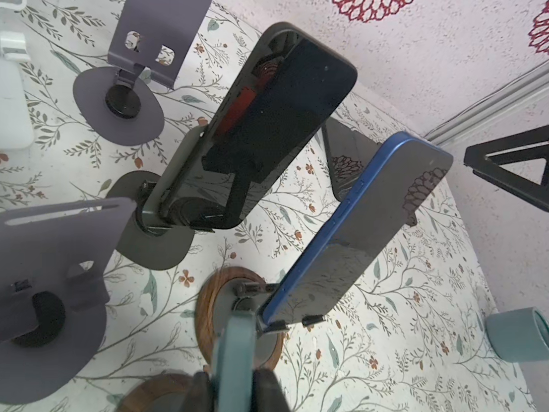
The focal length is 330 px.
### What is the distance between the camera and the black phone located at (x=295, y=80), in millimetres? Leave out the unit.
179

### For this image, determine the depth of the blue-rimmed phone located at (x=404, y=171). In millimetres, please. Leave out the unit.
180

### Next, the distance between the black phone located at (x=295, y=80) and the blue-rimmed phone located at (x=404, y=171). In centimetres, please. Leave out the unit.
7.5

